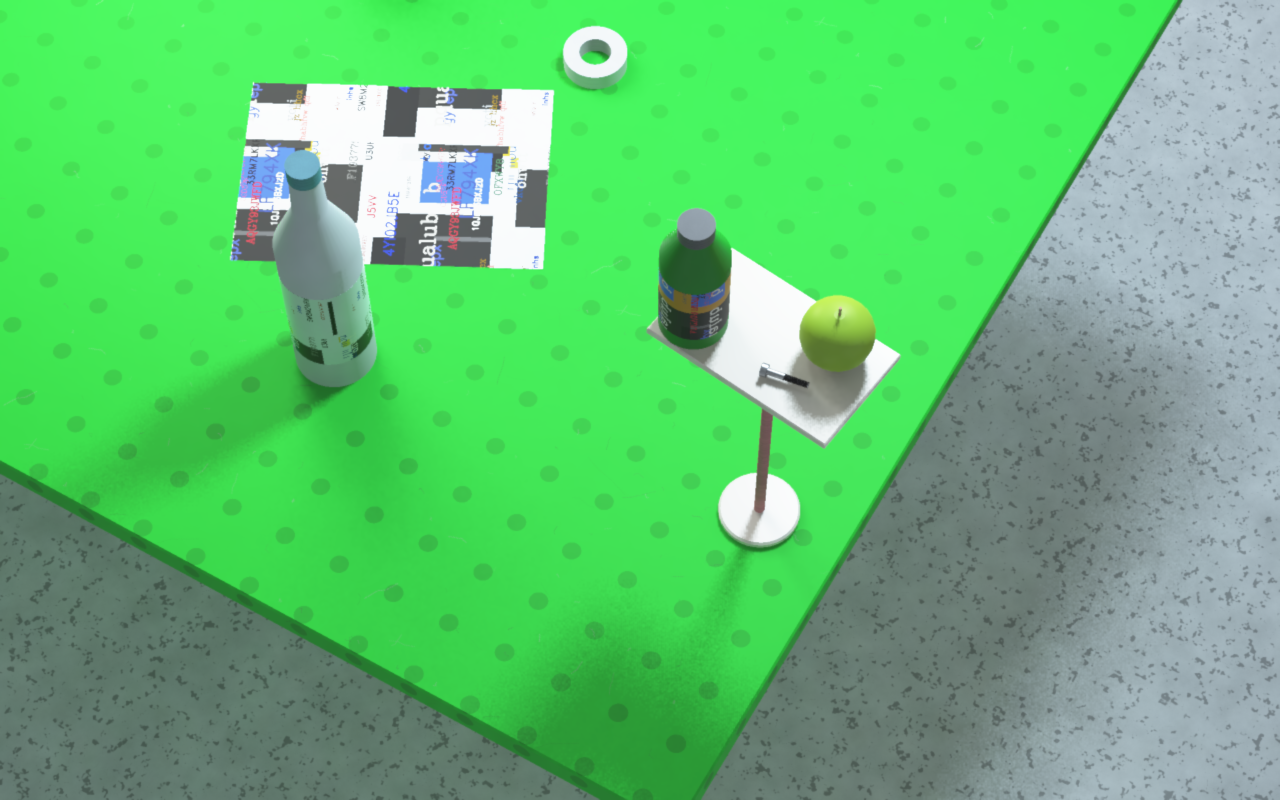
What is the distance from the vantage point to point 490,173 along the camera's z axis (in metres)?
2.643

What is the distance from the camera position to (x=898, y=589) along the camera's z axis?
11.109ft

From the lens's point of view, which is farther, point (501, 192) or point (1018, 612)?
point (1018, 612)

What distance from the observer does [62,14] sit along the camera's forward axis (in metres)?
2.740

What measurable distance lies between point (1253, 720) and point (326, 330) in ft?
4.624

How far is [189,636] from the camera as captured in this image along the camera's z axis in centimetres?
335.2

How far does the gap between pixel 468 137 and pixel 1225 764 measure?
4.150ft

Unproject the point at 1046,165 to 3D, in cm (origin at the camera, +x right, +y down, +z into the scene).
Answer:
(39.4, -22.8, 264.9)

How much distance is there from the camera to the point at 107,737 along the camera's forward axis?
3.284 metres

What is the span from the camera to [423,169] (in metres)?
2.645

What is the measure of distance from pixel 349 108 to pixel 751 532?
2.001 ft

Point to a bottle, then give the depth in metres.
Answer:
(694, 282), 2.115 metres

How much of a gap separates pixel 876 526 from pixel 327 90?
1.061m

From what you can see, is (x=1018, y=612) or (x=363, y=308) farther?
(x=1018, y=612)

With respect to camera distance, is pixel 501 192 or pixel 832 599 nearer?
pixel 501 192

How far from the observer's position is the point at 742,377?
7.171ft

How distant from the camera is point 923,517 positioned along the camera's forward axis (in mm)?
3437

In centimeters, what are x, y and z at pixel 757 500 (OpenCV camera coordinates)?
(10.5, 8.9, 242.8)
